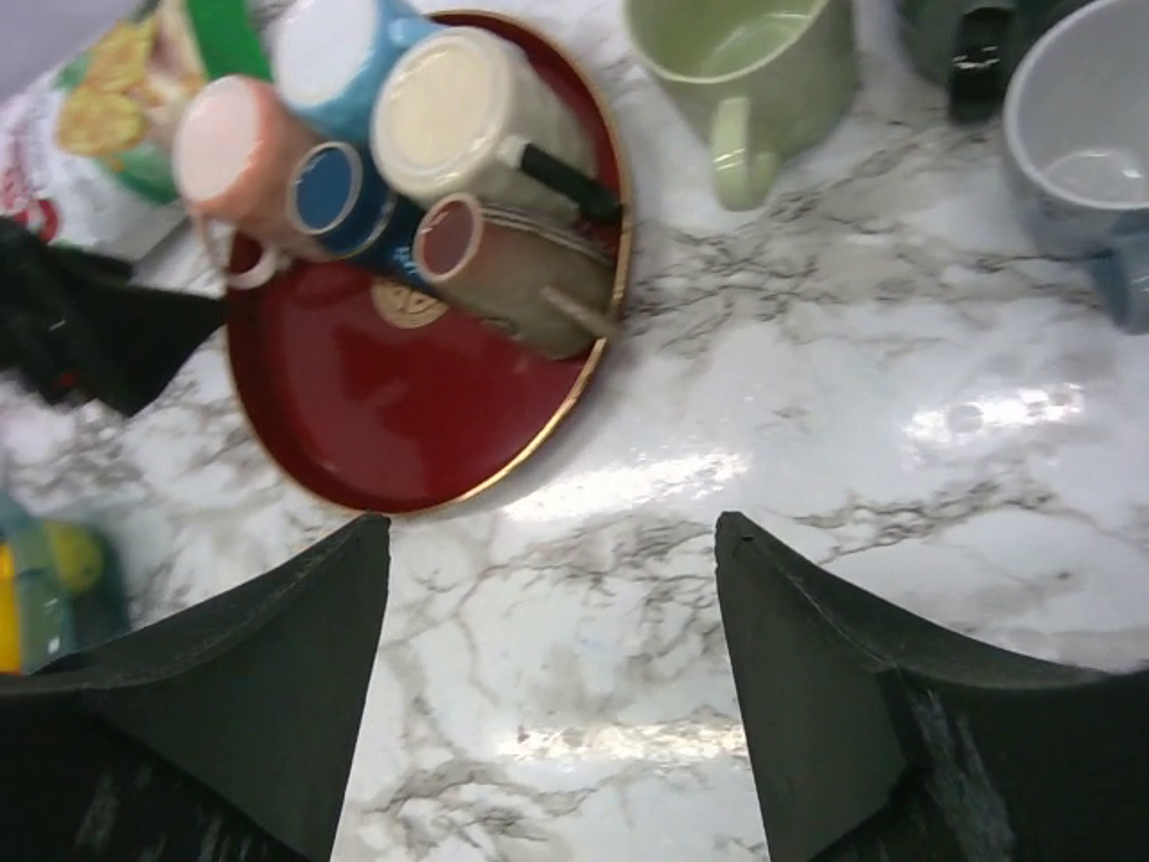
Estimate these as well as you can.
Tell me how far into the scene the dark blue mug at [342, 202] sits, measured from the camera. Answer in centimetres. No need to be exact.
It's roughly 36 centimetres from the lens.
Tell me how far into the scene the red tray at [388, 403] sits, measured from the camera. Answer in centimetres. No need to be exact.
It's roughly 44 centimetres from the lens.
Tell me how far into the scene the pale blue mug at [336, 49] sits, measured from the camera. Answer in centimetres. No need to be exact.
It's roughly 36 centimetres from the lens.
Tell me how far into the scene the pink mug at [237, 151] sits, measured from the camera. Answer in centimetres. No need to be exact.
It's roughly 38 centimetres from the lens.
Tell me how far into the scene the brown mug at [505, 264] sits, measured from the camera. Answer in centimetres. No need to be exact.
It's roughly 31 centimetres from the lens.
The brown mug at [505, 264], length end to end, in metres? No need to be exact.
It's about 0.10 metres long.
